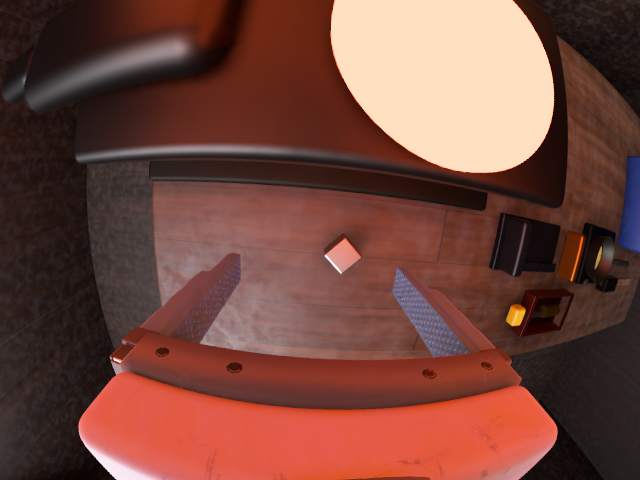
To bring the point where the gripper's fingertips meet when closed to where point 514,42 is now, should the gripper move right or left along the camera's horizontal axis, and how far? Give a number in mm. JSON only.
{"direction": "right", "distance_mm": 202}

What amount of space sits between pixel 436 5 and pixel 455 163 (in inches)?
6.18

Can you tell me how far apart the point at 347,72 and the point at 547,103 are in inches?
8.67

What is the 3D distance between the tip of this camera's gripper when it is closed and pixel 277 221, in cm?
27.7

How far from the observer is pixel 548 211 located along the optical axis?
47.0 cm

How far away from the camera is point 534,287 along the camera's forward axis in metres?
0.519

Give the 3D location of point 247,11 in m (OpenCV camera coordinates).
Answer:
(-0.071, -0.223, 0.172)

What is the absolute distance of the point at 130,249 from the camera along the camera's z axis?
4.385ft

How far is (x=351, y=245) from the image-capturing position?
1.435 feet

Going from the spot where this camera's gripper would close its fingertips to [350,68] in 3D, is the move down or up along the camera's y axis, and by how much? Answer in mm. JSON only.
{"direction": "up", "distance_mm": 164}

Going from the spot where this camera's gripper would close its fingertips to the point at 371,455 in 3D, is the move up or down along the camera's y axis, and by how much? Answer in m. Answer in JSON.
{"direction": "down", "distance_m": 0.017}

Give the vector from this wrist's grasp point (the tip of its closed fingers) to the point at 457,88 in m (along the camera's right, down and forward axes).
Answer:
(0.117, -0.157, -0.038)

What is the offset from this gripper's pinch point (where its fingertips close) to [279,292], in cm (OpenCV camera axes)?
(-8.0, 7.6, 29.2)

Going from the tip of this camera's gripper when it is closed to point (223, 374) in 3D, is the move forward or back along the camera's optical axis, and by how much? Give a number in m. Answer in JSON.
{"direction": "back", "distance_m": 0.146}

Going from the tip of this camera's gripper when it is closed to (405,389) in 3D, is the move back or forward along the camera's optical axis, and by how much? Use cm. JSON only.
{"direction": "back", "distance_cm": 14.6}

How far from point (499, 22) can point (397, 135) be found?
0.188 m

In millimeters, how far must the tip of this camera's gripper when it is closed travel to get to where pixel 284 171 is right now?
250

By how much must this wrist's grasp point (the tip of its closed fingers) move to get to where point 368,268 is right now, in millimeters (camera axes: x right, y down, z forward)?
(95, 27, 284)

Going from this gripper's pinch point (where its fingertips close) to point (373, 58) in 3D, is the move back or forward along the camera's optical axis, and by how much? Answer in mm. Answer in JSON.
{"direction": "back", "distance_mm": 43}

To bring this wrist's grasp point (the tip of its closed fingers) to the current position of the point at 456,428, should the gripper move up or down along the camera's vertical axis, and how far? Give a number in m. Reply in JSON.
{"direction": "down", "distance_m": 0.018}
